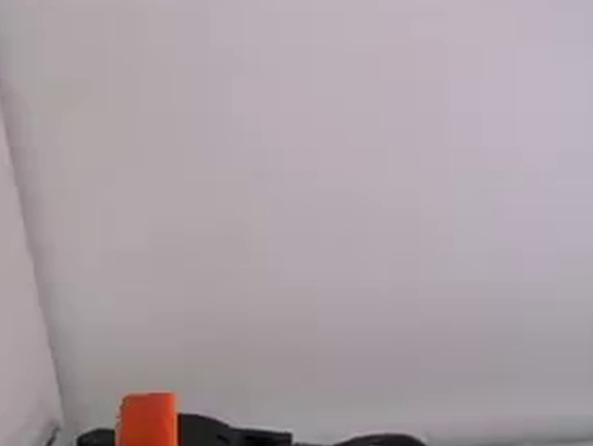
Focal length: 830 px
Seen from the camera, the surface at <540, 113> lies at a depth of 91 centimetres.
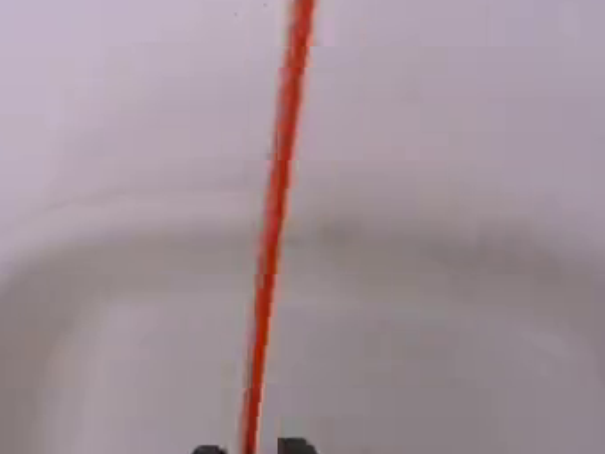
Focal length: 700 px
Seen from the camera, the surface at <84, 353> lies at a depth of 20 centimetres.
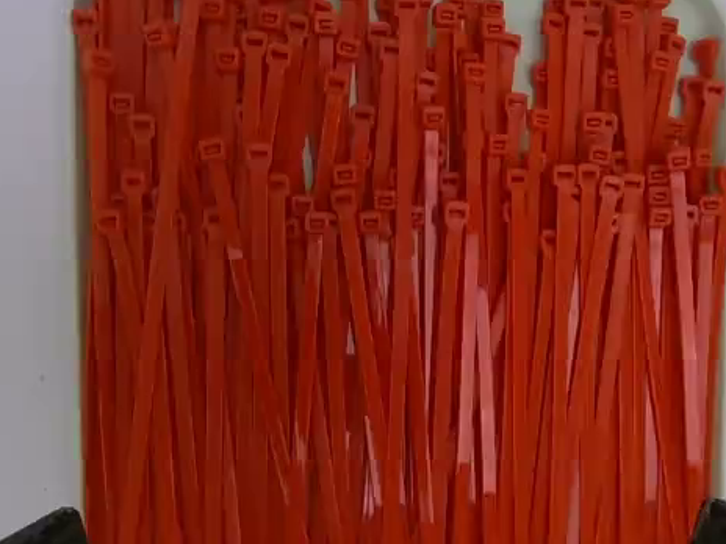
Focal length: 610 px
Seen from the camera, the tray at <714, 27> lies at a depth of 26 centimetres.
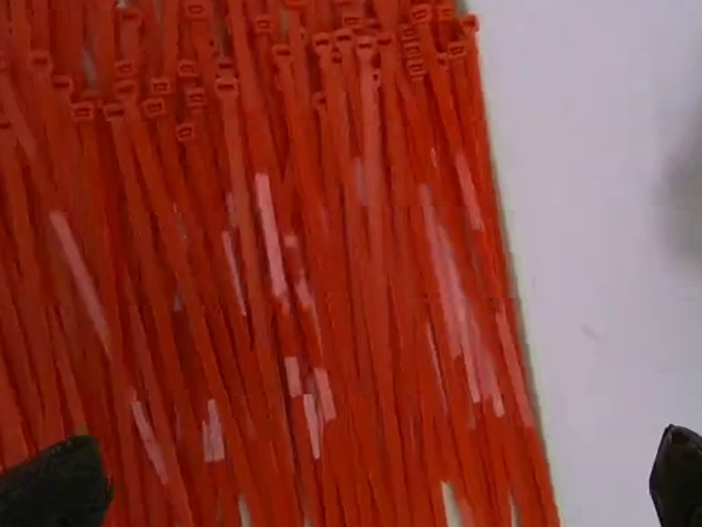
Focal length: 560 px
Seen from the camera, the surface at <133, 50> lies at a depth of 24 centimetres.
